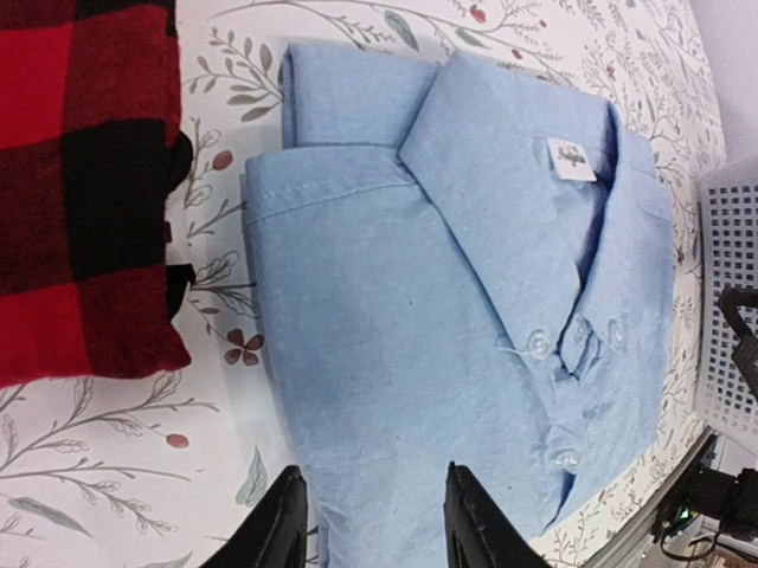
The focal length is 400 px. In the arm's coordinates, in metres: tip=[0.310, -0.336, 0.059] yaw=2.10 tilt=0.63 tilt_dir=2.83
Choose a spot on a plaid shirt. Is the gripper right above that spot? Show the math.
Plaid shirt: at (90, 109)
Going straight down, the gripper lands at: (332, 440)
Offset right in the image ≈ -0.069 m
Offset up in the image ≈ 0.095 m
Image right, in the arm's axes = (cos(yaw), sin(yaw)) = (cos(2.10), sin(2.10)) = (-0.505, 0.863)
Image up, in the arm's axes = (-sin(yaw), cos(yaw)) = (-0.863, -0.505)
Move = offset right × image right + offset up × image up = -0.069 × (-0.505, 0.863) + 0.095 × (-0.863, -0.505) = (-0.047, -0.108) m
Goal = tip + move = (0.310, -0.336) + (-0.047, -0.108) = (0.263, -0.444) m
Distance to move = √((-0.047)² + (-0.108)²) = 0.118 m
Lined up (within 0.02 m)? 0.118 ≥ 0.02, so no
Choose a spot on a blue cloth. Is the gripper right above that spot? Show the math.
Blue cloth: at (467, 302)
Going straight down, the gripper lands at: (332, 440)
Offset right in the image ≈ 0.049 m
Offset up in the image ≈ 0.042 m
Image right, in the arm's axes = (cos(yaw), sin(yaw)) = (cos(2.10), sin(2.10)) = (-0.505, 0.863)
Image up, in the arm's axes = (-sin(yaw), cos(yaw)) = (-0.863, -0.505)
Move = offset right × image right + offset up × image up = 0.049 × (-0.505, 0.863) + 0.042 × (-0.863, -0.505) = (-0.061, 0.021) m
Goal = tip + move = (0.310, -0.336) + (-0.061, 0.021) = (0.249, -0.315) m
Distance to move = √((-0.061)² + 0.021²) = 0.065 m
Lined up (within 0.02 m)? 0.065 ≥ 0.02, so no
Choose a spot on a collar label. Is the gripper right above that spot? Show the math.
Collar label: at (572, 166)
Going straight down, the gripper lands at: (332, 440)
Offset right in the image ≈ 0.111 m
Offset up in the image ≈ 0.099 m
Image right, in the arm's axes = (cos(yaw), sin(yaw)) = (cos(2.10), sin(2.10)) = (-0.505, 0.863)
Image up, in the arm's axes = (-sin(yaw), cos(yaw)) = (-0.863, -0.505)
Move = offset right × image right + offset up × image up = 0.111 × (-0.505, 0.863) + 0.099 × (-0.863, -0.505) = (-0.141, 0.046) m
Goal = tip + move = (0.310, -0.336) + (-0.141, 0.046) = (0.169, -0.290) m
Distance to move = √((-0.141)² + 0.046²) = 0.148 m
Lined up (within 0.02 m)? 0.148 ≥ 0.02, so no
